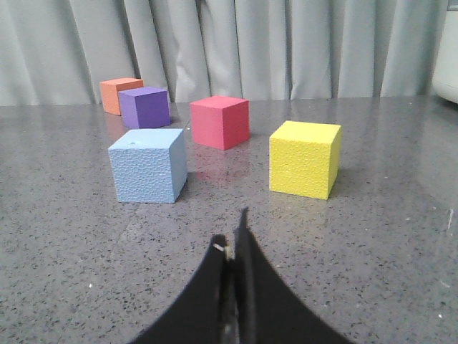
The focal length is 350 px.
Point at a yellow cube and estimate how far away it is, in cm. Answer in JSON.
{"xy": [304, 148], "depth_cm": 33.6}
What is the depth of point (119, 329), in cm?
21.4
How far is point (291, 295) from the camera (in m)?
0.08
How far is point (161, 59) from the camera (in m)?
0.76
